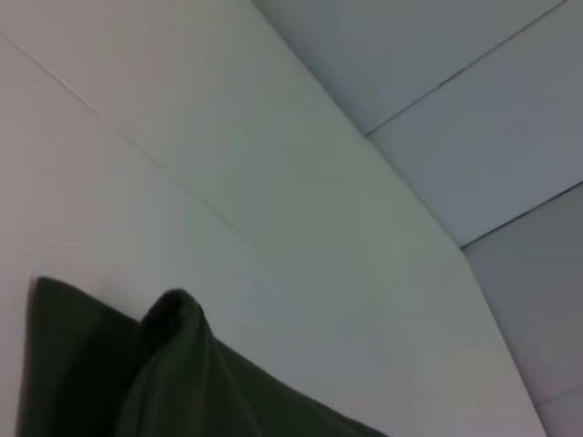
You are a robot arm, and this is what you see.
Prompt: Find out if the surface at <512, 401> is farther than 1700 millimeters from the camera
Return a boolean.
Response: false

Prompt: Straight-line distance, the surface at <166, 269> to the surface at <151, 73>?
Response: about 188 millimeters

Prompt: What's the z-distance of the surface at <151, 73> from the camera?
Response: about 418 millimeters

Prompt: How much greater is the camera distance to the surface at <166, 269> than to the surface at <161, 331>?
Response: about 41 millimeters

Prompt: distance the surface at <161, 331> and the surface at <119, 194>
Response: about 85 millimeters

